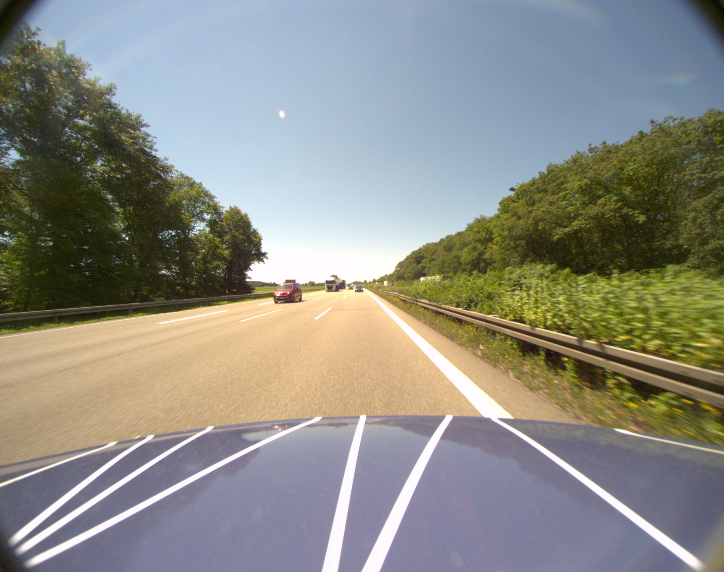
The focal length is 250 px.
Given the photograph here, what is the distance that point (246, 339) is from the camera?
830 centimetres

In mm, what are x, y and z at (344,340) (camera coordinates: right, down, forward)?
(-575, 1550, 7722)

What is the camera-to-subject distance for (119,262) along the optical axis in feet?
78.1

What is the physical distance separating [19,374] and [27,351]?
3.33 metres

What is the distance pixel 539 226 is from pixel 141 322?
5579 cm

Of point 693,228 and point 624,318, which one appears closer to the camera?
point 624,318

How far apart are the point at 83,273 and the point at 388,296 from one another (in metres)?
26.7

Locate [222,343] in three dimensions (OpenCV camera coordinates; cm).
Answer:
(-434, 167, 780)

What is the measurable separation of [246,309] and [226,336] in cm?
1145

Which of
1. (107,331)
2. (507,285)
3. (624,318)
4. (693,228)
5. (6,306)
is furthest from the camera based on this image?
(507,285)

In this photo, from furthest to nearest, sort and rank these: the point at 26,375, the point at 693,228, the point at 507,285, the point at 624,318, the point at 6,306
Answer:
the point at 507,285 > the point at 693,228 > the point at 6,306 > the point at 26,375 > the point at 624,318

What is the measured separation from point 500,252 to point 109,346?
2446 inches

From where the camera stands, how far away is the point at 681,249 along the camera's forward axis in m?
29.5

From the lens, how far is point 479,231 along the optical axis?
3073 inches

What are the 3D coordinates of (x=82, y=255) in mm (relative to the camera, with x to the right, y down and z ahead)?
(-20531, -2388, 18572)

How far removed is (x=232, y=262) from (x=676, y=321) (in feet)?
154

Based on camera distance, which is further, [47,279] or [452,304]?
[47,279]

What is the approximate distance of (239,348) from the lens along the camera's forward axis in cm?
707

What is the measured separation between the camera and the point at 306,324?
11.2 metres

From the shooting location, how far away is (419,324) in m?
10.1

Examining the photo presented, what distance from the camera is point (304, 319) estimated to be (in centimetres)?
1277

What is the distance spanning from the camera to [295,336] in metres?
8.39

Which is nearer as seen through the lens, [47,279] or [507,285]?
[47,279]
